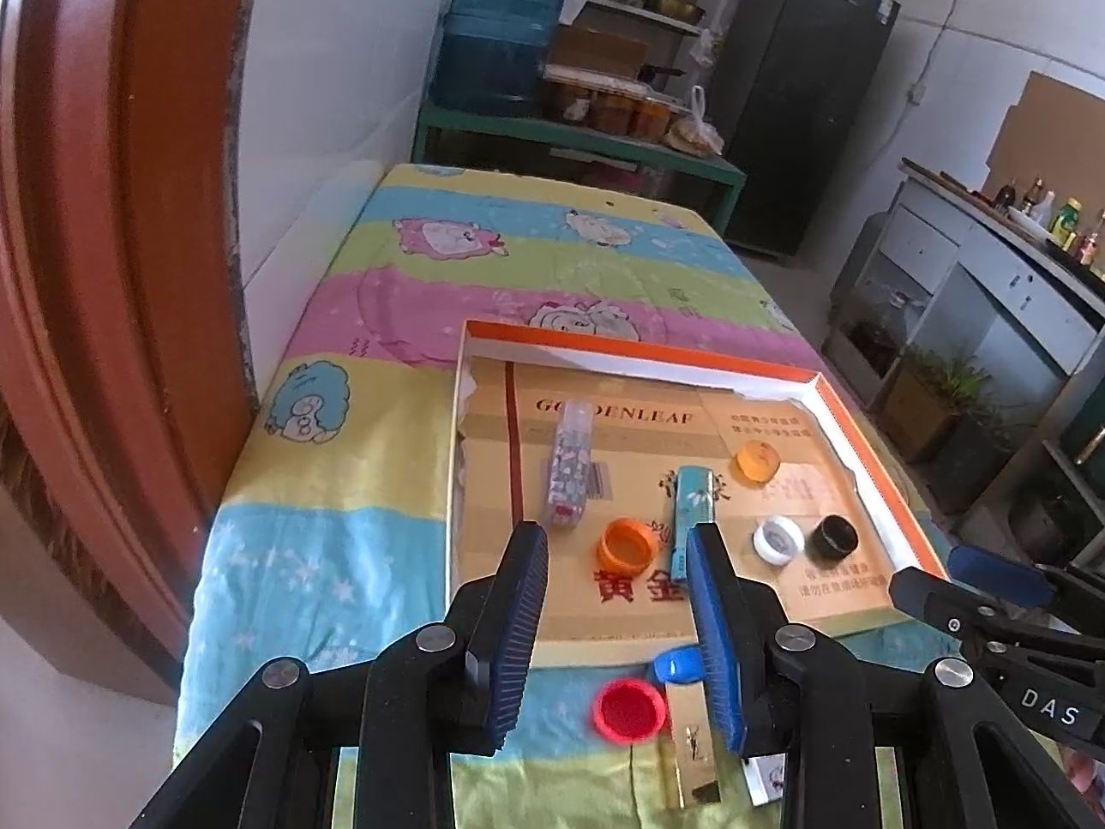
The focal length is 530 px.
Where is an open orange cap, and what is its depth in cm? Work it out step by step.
Pixel: (628, 543)
Endpoints: (599, 540), (656, 557)
Apparent span = √((656 - 599)² + (557 - 540)²) = 59 px
Real span ≈ 3.2 cm
Distance from the camera = focal length · real span / apparent span = 530 · 3.2 / 59 = 28.7 cm
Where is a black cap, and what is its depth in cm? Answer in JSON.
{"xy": [831, 537], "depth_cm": 31.6}
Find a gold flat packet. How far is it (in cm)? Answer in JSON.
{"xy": [687, 752], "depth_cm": 18.5}
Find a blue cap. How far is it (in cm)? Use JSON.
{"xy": [675, 666], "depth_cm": 21.0}
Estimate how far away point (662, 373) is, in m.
0.41
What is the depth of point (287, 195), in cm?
27.9
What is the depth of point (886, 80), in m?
2.00
